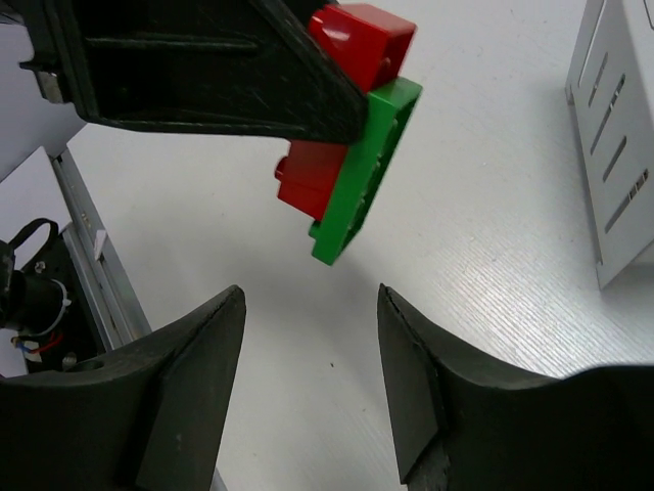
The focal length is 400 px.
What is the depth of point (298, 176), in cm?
13.7
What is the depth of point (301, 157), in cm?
13.3
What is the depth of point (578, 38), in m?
0.30
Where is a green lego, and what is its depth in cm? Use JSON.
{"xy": [391, 102], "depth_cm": 11.2}
